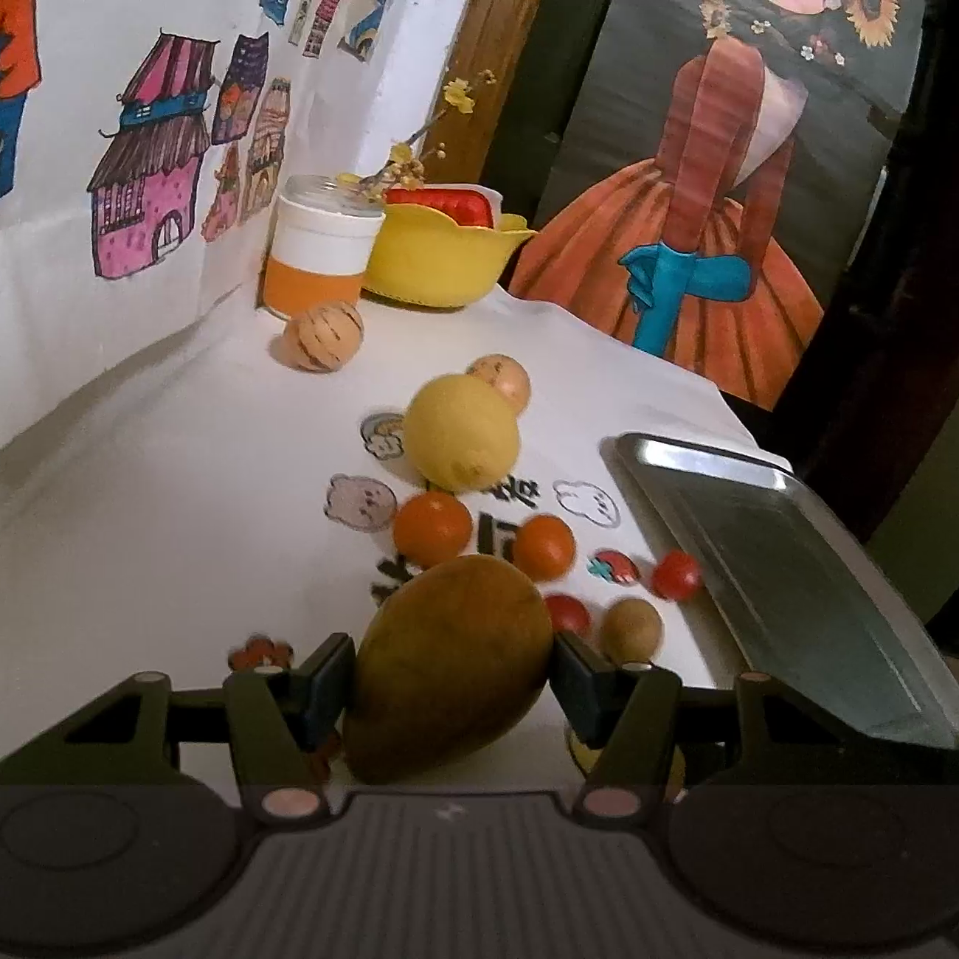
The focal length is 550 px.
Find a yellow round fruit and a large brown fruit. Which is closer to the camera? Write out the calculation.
Yellow round fruit: at (460, 437), depth ≈ 24.5 cm
Large brown fruit: at (452, 661), depth ≈ 11.9 cm
Compare the depths: 11.9 < 24.5
Closer: large brown fruit
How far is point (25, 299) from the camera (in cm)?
13.5
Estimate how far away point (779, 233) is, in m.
0.752
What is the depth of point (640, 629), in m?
0.203
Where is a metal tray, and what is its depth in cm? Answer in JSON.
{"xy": [813, 614], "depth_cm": 27.9}
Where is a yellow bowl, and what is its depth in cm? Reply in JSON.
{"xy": [428, 261], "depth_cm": 43.5}
